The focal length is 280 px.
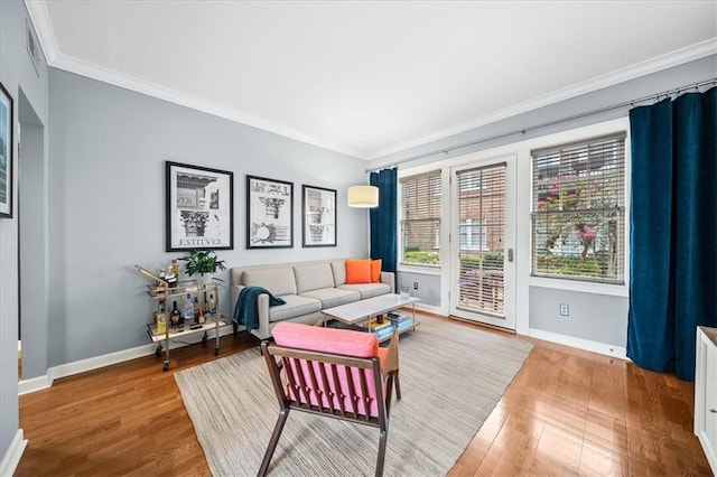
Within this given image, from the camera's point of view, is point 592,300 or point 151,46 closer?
point 151,46

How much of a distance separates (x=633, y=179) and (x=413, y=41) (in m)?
2.38

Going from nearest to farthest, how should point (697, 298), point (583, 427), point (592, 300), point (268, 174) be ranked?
1. point (583, 427)
2. point (697, 298)
3. point (592, 300)
4. point (268, 174)

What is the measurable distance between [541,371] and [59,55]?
16.5ft

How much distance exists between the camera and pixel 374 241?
5.10 meters

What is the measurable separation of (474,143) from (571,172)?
4.00ft

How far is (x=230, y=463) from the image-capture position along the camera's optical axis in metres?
1.50

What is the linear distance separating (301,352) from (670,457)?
209cm

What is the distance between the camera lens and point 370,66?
2.58 m

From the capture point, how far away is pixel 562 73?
2738mm

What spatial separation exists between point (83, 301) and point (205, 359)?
47.2 inches

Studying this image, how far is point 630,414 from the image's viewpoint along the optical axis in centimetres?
190

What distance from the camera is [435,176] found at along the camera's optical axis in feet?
14.4

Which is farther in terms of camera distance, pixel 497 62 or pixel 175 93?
pixel 175 93

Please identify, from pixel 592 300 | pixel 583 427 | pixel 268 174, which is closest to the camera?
pixel 583 427

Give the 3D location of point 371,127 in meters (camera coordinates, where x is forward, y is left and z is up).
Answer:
(4.01, -0.18, 1.60)

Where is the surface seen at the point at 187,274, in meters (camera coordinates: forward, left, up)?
(3.09, 1.89, -0.40)

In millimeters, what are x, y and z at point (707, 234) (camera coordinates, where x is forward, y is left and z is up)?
(2305, -2881, 32)

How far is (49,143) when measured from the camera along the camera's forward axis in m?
2.40

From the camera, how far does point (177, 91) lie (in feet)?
9.90

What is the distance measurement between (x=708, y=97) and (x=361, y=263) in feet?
12.9

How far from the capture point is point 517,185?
3439 millimetres
